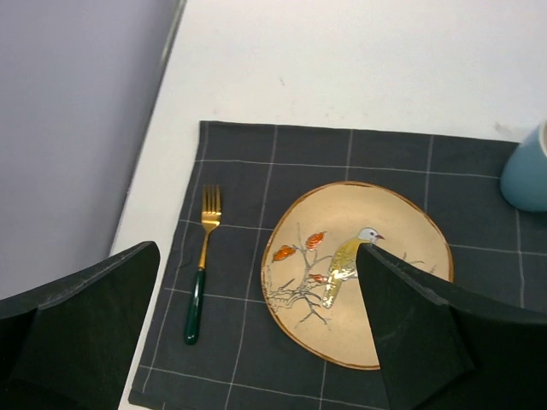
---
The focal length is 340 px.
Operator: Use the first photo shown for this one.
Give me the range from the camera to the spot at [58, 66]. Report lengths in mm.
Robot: Approximately 381 millimetres.
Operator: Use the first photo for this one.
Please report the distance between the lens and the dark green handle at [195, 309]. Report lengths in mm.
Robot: Approximately 387 millimetres.
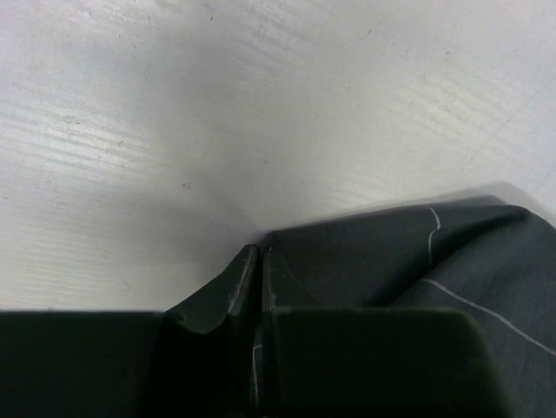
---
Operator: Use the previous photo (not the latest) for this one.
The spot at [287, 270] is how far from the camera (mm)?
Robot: Approximately 382 millimetres.
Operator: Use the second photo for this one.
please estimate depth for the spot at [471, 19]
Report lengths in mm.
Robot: Approximately 122 millimetres.
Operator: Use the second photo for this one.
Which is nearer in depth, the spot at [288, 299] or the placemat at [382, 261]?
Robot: The spot at [288, 299].
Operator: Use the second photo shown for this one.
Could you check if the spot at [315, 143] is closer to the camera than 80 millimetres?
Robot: No.
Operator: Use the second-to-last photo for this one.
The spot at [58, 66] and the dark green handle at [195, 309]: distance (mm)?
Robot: Approximately 323 millimetres.
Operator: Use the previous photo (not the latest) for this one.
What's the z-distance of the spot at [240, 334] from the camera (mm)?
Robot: Approximately 373 millimetres.
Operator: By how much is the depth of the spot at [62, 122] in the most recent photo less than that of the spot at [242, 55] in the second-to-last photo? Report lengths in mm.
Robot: 408 millimetres.
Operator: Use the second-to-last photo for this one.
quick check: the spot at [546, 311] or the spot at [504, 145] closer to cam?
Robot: The spot at [546, 311].
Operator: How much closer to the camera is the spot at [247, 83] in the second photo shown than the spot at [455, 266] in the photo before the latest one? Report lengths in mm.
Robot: 244 millimetres.
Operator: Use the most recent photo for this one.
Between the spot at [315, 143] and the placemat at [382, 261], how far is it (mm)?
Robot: Approximately 65 millimetres.
